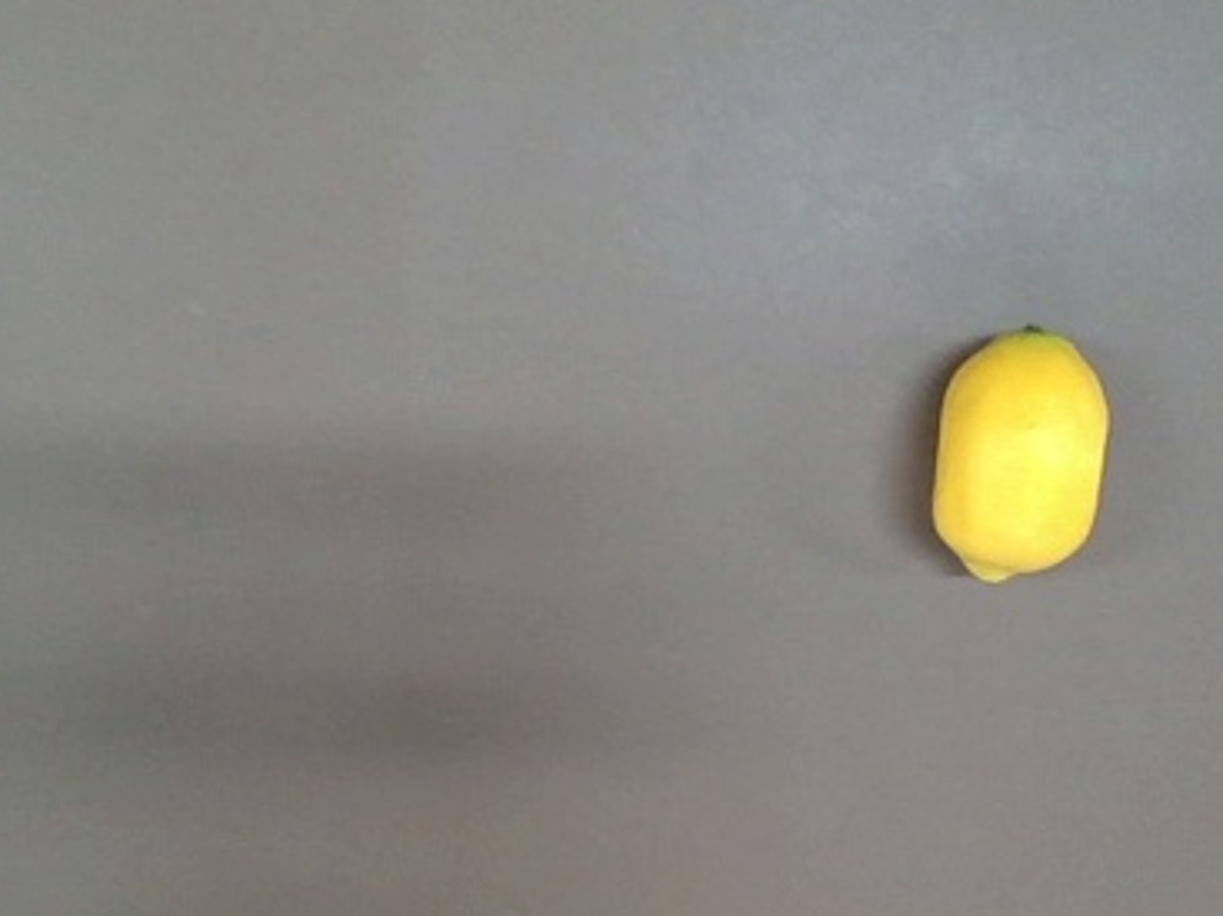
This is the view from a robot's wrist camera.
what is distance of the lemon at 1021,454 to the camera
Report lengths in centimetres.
In camera coordinates, the lemon at 1021,454 has a depth of 44.2 centimetres.
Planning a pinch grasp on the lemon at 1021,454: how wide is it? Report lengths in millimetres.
Side to side, the width of the lemon at 1021,454 is about 58 millimetres.
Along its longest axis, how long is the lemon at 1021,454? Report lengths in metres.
Physically, the lemon at 1021,454 is about 0.088 metres in length.
